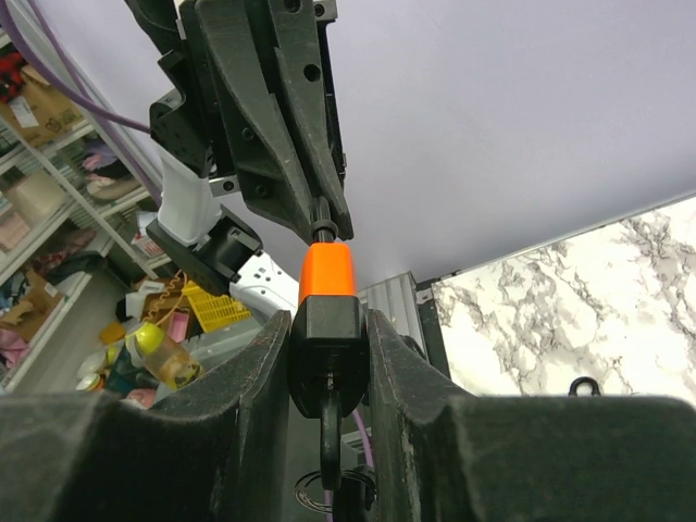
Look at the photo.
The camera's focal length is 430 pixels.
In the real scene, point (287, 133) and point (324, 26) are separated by 7.5 cm, point to point.
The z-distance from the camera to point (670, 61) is 60.9 cm.
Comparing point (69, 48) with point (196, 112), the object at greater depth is point (69, 48).
